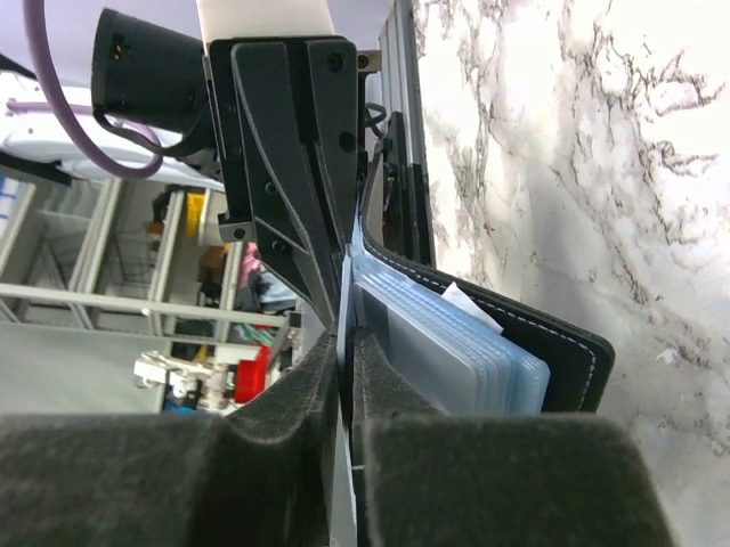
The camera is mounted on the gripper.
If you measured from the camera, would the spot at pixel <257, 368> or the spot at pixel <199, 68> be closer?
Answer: spot at pixel <199, 68>
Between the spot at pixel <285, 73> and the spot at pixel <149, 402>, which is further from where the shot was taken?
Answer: spot at pixel <149, 402>
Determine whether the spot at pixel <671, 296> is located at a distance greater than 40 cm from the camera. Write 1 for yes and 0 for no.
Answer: 0
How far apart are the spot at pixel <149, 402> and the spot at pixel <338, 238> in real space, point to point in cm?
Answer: 255.8
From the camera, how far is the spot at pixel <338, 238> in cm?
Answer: 17.9
